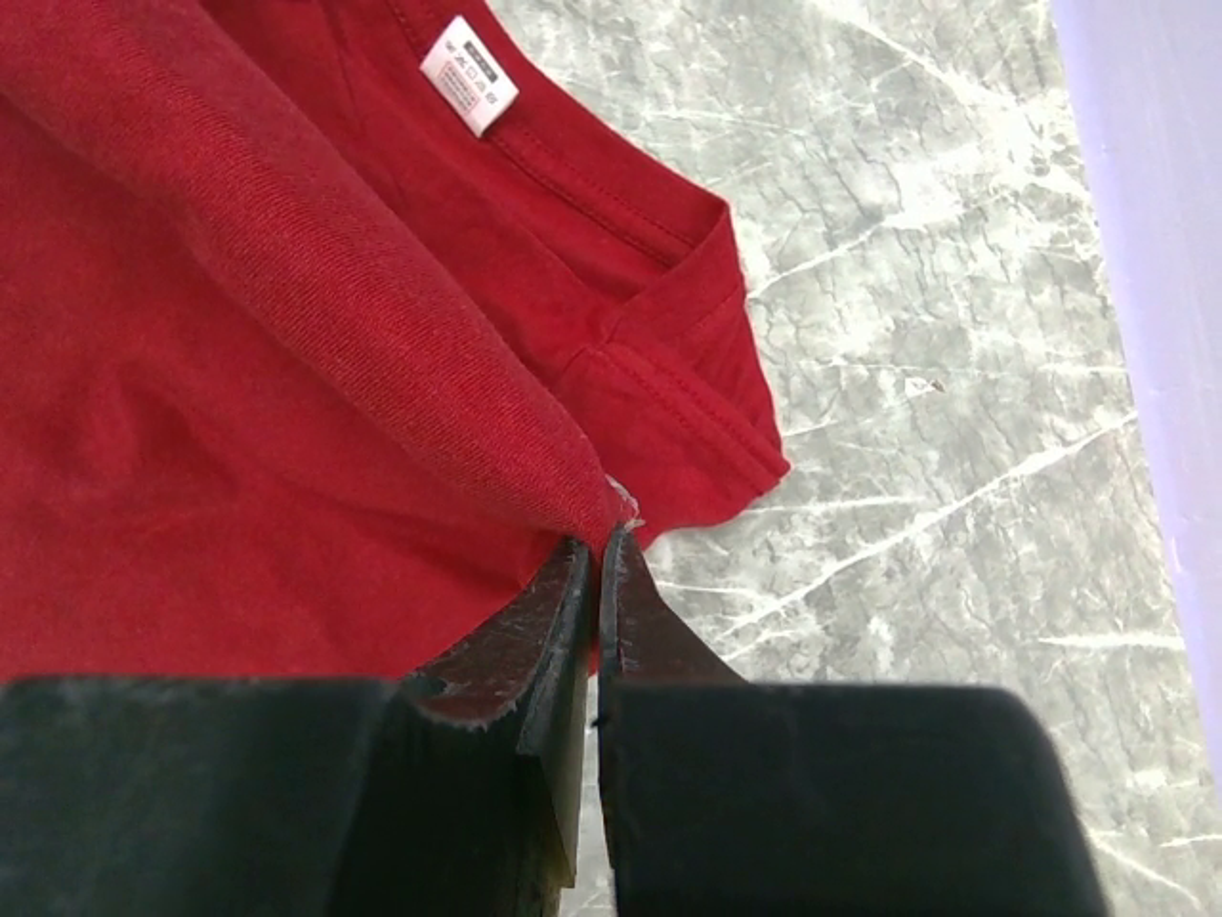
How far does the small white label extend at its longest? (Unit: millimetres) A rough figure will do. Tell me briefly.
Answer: 26 millimetres, roughly.
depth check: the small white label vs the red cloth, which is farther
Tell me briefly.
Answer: the small white label
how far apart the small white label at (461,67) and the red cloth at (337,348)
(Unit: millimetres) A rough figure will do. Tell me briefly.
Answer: Around 109 millimetres, point to point.
